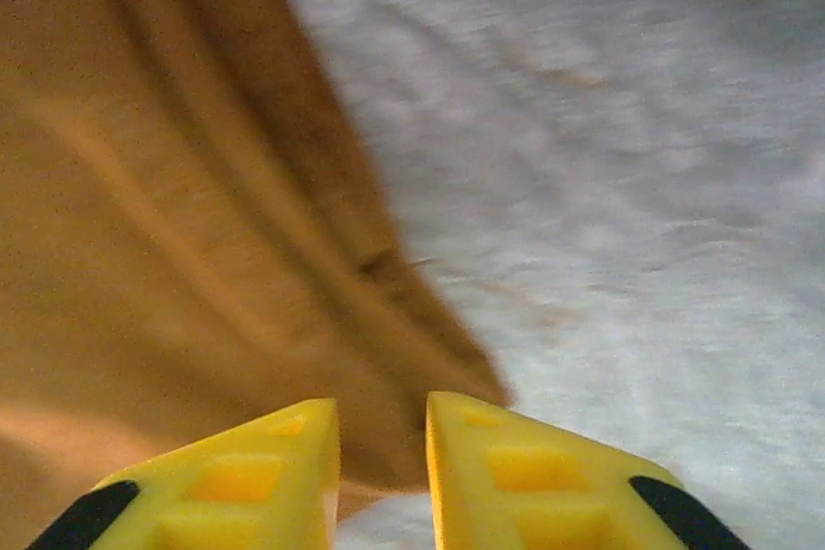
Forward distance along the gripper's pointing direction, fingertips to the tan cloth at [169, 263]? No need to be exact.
The approach depth from the fingertips to the tan cloth at [169, 263] is about 9 cm.
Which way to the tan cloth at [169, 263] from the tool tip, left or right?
The side of the gripper that the tan cloth at [169, 263] is on is the left.
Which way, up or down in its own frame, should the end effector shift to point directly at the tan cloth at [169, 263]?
In the gripper frame, pointing straight at the tan cloth at [169, 263] requires the gripper to move down.
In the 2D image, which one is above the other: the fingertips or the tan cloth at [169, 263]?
The tan cloth at [169, 263] appears above the fingertips in the 2D image.
